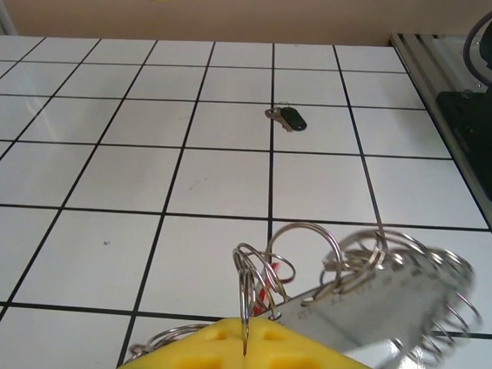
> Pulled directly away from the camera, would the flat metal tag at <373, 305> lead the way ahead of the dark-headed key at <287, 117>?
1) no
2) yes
1)
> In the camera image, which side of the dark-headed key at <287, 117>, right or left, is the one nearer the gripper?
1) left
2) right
1)
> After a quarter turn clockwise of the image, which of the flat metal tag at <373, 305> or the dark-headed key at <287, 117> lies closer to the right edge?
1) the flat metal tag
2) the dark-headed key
2)
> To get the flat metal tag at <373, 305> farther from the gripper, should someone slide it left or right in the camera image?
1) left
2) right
2)
